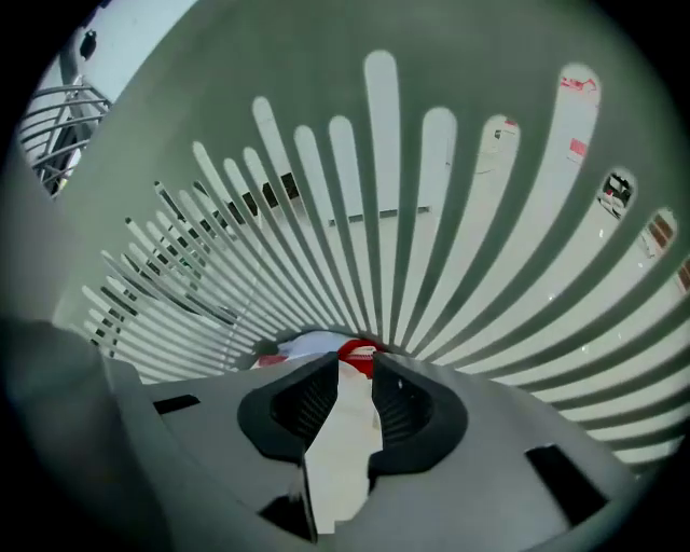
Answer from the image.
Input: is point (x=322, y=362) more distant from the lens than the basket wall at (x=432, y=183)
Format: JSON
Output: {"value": false}
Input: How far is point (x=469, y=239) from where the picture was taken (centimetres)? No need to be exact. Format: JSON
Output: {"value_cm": 29}
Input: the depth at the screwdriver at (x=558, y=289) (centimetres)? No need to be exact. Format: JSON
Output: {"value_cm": null}
